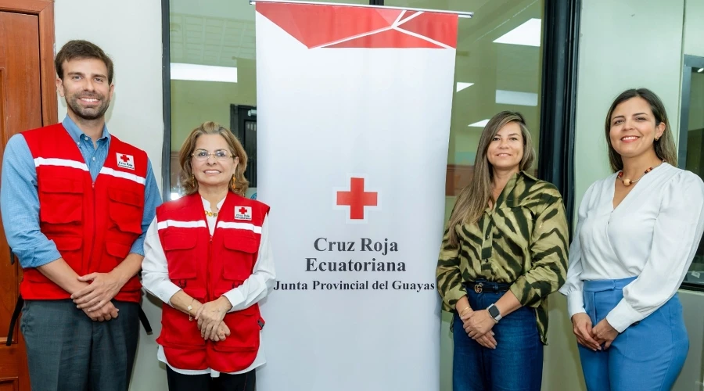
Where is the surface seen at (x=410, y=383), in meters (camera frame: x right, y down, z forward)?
(0.23, 0.74, 1.75)

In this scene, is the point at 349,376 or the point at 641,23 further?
the point at 641,23

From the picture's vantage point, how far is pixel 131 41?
1.79 metres

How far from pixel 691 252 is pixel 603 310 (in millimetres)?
286

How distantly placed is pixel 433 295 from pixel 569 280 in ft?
1.62

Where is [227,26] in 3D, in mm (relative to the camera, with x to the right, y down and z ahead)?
(-546, -741, 1946)

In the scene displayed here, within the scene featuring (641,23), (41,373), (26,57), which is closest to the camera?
(41,373)

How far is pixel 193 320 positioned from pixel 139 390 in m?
0.79

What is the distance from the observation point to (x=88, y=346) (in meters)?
1.38

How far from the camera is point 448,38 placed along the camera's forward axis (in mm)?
1751

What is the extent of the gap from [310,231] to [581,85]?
147 centimetres

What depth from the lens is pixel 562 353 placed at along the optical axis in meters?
2.12

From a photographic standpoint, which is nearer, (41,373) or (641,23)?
(41,373)

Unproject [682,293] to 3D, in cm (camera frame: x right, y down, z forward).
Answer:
(123, 36, 165)

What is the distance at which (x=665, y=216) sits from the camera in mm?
1248

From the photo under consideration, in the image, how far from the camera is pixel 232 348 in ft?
4.48

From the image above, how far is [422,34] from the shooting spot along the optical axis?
174 cm

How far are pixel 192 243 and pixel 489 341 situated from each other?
0.97m

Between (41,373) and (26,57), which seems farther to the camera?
(26,57)

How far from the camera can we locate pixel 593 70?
2.11m

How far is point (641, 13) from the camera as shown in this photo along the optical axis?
2.09 meters

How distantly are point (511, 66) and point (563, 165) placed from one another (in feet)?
1.81

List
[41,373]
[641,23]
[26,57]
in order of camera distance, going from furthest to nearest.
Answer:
[641,23] → [26,57] → [41,373]
